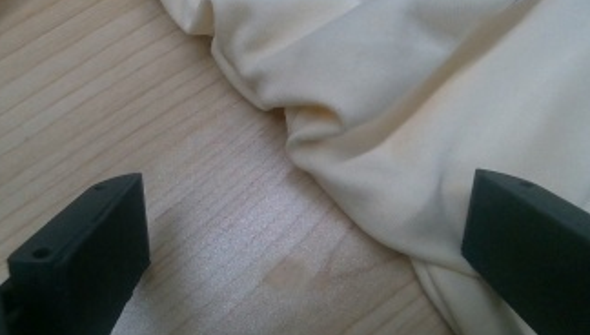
1. Where in the image do you see the shirt, and how far from the camera (in centimeters)?
(425, 115), 10.5 centimetres
